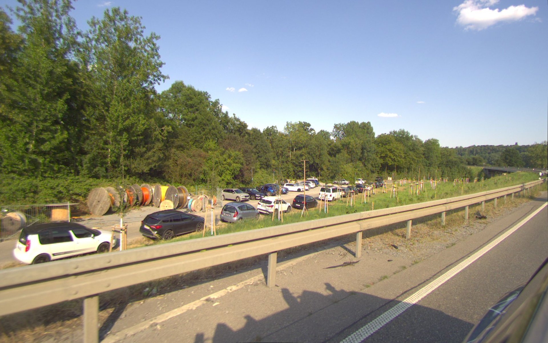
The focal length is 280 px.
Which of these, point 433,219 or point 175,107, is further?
point 175,107

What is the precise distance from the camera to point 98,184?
89.2ft

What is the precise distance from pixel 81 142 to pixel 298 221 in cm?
2524

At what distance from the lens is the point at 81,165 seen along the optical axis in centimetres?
3004

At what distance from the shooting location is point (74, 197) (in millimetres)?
25017

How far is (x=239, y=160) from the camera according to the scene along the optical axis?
148ft

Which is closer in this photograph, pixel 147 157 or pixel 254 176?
pixel 147 157

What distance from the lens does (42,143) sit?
2661 centimetres

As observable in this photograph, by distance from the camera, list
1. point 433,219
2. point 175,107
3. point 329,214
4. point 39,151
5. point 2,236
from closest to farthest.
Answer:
point 433,219 → point 2,236 → point 329,214 → point 39,151 → point 175,107

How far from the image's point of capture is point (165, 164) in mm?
37941

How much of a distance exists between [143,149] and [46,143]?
834 cm

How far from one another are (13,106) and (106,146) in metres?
10.2

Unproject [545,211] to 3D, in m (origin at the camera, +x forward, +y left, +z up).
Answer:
(9.96, -9.68, -1.47)

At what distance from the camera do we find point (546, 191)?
1873cm

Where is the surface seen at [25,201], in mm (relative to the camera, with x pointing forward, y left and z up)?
(20845, 17984, -2342)

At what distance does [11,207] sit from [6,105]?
10.7 m

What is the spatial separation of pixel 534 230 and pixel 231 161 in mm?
36412

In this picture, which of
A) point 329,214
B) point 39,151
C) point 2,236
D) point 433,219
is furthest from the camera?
point 39,151

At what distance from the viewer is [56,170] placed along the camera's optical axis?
3064 centimetres

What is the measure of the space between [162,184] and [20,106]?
15.2 m

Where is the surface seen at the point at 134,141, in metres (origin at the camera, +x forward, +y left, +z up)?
(31.94, 15.31, 2.87)

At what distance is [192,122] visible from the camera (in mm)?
48516

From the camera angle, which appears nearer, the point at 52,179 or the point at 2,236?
the point at 2,236
